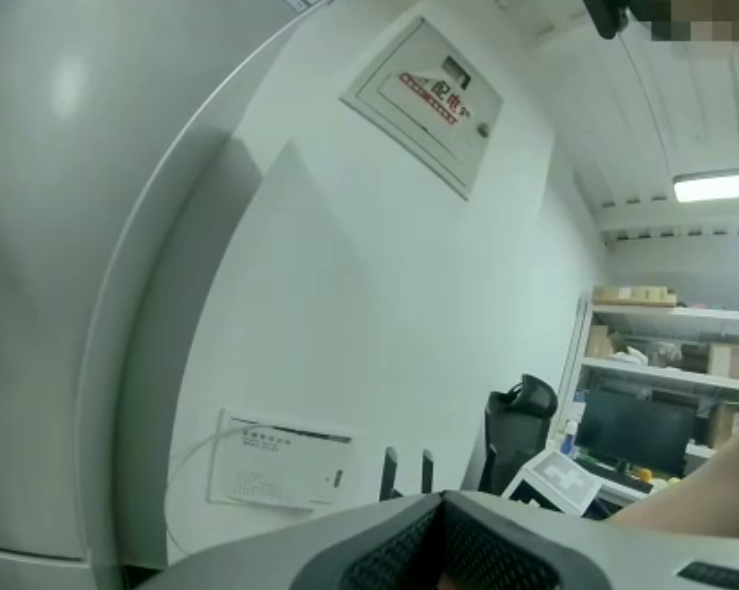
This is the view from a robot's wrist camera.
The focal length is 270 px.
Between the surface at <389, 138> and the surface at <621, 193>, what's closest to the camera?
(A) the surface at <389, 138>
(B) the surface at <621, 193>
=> A
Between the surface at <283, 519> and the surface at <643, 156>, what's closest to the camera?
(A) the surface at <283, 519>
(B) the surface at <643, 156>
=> A
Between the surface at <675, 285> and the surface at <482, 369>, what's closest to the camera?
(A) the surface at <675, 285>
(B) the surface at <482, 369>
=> B
